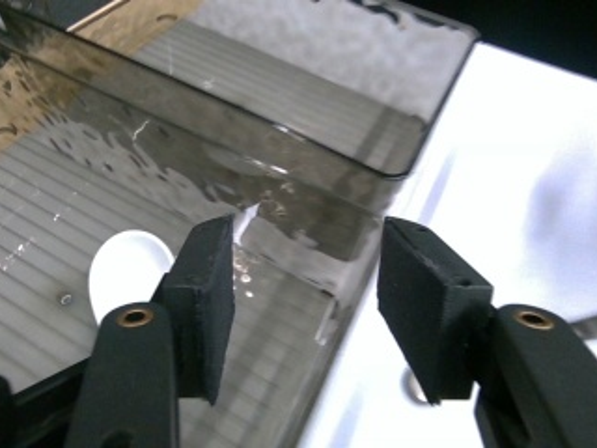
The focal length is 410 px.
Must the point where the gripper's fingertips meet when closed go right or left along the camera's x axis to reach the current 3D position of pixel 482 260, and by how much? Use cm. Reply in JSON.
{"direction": "right", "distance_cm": 11.0}

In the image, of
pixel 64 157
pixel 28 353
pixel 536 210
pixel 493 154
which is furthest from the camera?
pixel 493 154

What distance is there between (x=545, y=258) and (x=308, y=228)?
0.164m

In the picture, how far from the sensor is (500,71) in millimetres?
373

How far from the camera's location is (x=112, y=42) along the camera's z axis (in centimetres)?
31.1

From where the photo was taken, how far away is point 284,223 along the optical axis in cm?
20.7

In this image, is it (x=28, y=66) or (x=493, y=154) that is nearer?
(x=28, y=66)

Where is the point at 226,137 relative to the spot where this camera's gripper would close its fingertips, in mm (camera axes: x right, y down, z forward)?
(-38, -49, 85)

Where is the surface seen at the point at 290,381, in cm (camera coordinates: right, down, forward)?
(-0.4, 7.7, 19.7)

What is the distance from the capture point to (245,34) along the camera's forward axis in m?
0.339

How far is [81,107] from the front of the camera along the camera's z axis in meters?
0.207

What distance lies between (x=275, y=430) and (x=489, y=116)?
0.288 meters

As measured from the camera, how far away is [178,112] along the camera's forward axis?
0.203 m

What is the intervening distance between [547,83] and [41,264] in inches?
16.66

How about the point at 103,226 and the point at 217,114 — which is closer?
the point at 217,114

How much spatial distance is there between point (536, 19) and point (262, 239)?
0.436 metres

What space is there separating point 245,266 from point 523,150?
23.4 centimetres

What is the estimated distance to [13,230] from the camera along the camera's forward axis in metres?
0.218

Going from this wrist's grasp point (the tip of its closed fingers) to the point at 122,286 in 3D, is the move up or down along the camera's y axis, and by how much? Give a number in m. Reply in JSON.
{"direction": "down", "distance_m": 0.025}

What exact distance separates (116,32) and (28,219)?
175 millimetres

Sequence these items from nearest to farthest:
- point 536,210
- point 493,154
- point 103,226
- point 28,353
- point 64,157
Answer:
1. point 28,353
2. point 103,226
3. point 64,157
4. point 536,210
5. point 493,154

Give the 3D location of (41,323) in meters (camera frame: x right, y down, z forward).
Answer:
(-0.129, 0.050, 0.193)

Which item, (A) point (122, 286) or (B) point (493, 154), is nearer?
(A) point (122, 286)

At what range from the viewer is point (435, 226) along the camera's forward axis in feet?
0.870

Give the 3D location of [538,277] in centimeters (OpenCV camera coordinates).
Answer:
(14.5, 3.2, 25.5)

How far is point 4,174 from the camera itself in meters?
0.238

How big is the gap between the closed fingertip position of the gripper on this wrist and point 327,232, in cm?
8.2
